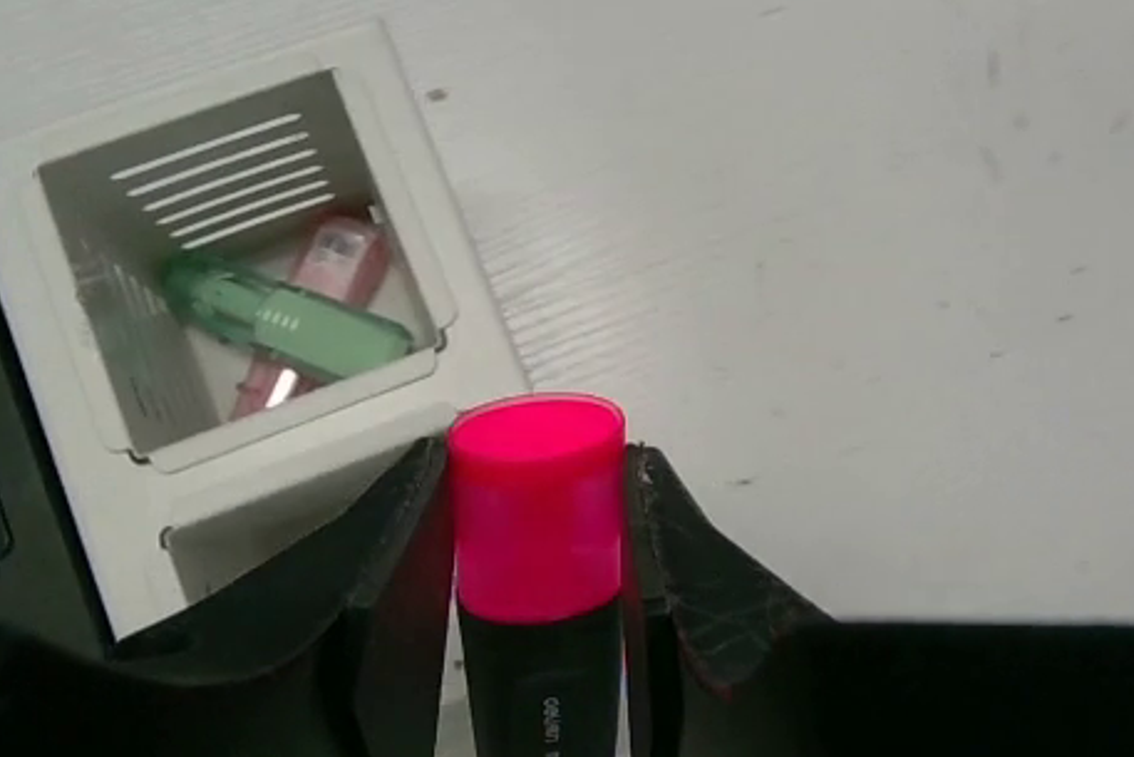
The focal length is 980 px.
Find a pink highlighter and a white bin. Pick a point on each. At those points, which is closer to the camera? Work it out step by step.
Pink highlighter: pixel (534, 460), depth ≈ 13.4 cm
White bin: pixel (227, 162), depth ≈ 26.4 cm
Compare the depths: 13.4 < 26.4
Closer to the camera: pink highlighter
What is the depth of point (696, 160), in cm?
38.8
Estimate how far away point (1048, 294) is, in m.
0.40
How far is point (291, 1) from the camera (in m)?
0.38
